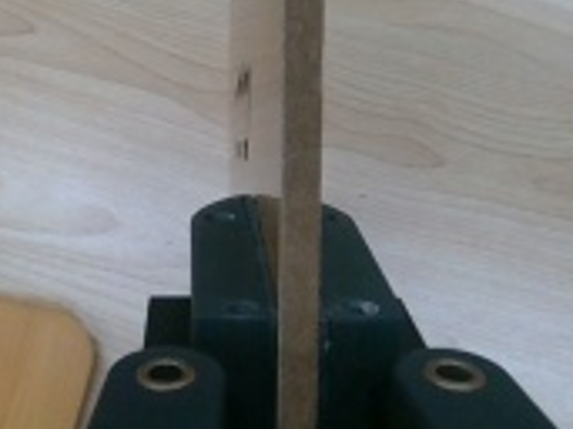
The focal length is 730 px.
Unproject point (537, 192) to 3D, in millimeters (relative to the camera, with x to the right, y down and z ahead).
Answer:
(80, -7, 244)

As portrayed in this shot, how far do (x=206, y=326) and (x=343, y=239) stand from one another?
0.03 meters

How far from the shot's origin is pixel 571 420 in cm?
21.9

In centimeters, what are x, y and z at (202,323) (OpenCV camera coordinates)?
(-1.0, 1.2, 8.1)

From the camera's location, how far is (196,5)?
0.28m

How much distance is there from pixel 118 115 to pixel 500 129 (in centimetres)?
13.3

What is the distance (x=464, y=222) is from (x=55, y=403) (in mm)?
142

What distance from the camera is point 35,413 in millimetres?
219

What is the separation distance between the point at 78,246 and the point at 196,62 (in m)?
0.08

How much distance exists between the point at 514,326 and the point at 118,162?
0.463ft

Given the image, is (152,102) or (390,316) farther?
(152,102)

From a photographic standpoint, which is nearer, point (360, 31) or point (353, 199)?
point (353, 199)

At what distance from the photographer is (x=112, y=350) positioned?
0.23 metres

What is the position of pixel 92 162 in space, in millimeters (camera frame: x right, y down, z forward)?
(-70, -19, 256)

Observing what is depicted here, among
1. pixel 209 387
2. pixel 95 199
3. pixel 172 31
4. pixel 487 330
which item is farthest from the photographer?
pixel 172 31

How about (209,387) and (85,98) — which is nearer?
(209,387)

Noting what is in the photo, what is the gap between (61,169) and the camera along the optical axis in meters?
0.26

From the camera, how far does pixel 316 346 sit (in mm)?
74

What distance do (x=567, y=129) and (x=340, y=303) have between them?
191mm

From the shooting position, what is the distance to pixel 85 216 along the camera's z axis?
0.818 ft

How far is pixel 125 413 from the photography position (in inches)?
2.67

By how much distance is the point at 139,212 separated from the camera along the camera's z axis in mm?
249

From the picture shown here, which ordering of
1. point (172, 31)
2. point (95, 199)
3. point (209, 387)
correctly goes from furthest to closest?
1. point (172, 31)
2. point (95, 199)
3. point (209, 387)
